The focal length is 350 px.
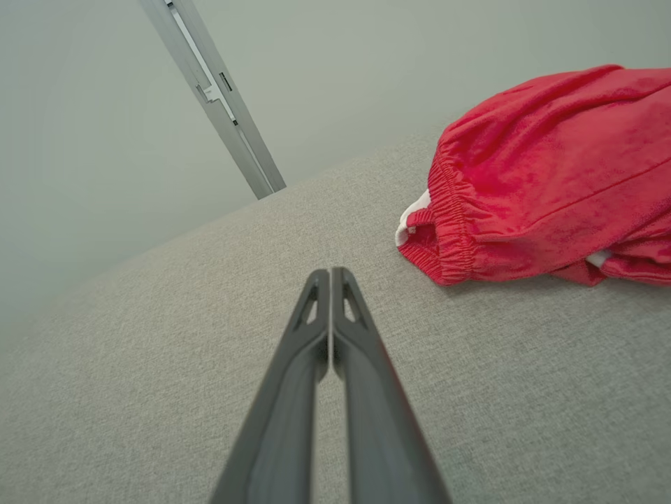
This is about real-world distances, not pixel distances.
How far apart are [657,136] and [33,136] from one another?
0.895 meters

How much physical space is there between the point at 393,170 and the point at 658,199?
237 millimetres

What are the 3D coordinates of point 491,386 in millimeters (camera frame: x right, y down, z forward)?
(79, 68, 178)

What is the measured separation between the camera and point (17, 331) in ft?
1.419

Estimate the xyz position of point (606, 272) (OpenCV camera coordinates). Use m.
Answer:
(0.144, 0.011, 0.188)

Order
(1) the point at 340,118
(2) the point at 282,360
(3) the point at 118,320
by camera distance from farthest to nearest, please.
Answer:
(1) the point at 340,118 > (3) the point at 118,320 > (2) the point at 282,360

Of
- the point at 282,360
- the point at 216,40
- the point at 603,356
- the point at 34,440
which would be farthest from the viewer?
the point at 216,40

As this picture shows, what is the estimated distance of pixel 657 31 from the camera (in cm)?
68.2

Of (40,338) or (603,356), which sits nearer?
(603,356)

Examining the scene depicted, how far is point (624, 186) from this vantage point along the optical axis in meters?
0.179

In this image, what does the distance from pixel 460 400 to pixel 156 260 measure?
1.295 feet

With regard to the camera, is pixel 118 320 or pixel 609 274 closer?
pixel 609 274

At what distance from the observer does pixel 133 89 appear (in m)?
0.615

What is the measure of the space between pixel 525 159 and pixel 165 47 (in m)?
0.635

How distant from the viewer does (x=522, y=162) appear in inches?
8.70

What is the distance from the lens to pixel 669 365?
0.158 m

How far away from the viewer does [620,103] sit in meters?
0.205

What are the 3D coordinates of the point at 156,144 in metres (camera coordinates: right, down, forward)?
(-0.361, -0.217, 0.675)

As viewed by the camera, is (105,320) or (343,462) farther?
(105,320)

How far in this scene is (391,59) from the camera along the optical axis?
0.659 m

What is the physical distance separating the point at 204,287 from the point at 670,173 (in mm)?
338

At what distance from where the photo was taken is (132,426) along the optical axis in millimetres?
231

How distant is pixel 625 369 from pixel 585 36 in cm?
78.5
